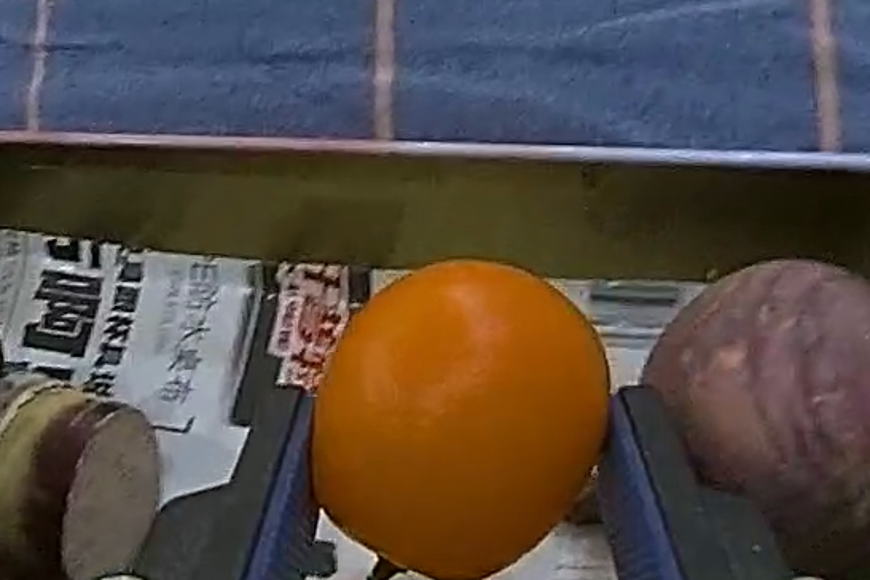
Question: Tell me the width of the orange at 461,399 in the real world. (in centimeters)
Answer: 3.2 cm

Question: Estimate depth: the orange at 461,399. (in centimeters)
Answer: 10.3 cm

